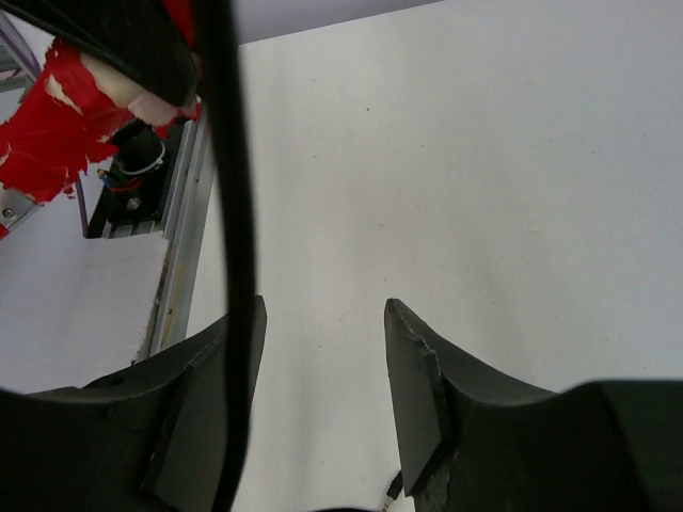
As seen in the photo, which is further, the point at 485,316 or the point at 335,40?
the point at 335,40

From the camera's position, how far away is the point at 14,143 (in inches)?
5.68

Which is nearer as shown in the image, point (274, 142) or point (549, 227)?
point (549, 227)

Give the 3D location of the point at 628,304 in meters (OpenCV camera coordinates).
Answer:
(0.239, 0.035, 0.345)

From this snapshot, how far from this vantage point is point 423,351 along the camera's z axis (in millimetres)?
96

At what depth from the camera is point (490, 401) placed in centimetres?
6.1

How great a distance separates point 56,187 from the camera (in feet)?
0.505

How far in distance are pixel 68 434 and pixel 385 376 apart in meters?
0.320

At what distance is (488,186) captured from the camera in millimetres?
445

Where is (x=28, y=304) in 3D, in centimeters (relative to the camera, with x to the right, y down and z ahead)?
(-36.0, 4.8, 47.4)

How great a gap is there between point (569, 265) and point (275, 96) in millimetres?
460

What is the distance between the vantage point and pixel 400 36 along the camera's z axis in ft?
2.114

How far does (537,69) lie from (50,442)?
631mm

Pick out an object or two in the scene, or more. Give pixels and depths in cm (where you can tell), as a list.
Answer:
- small plug (392, 485): 30.2 cm
- blurred black cable (233, 213)
- metal rail (183, 245): 48.5 cm

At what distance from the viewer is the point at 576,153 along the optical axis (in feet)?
1.468

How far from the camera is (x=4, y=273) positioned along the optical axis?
0.512 metres

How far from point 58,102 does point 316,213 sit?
1.105 feet

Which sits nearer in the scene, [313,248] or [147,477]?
[147,477]
